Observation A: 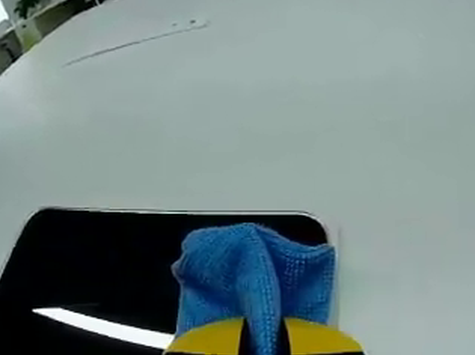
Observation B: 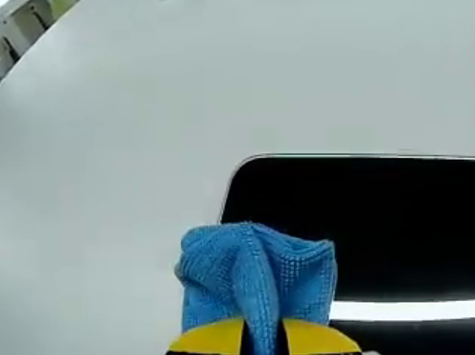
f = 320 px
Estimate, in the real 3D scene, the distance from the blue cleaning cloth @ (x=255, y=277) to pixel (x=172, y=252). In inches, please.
3.1
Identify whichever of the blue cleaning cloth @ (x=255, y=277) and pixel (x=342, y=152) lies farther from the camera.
pixel (x=342, y=152)
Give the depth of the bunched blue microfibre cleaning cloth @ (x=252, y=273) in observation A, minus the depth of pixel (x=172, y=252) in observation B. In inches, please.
-2.5
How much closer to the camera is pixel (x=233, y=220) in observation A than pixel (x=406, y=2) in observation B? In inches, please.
3.0
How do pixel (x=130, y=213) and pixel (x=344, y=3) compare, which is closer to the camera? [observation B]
pixel (x=130, y=213)
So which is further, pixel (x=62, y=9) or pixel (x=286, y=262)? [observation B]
pixel (x=62, y=9)
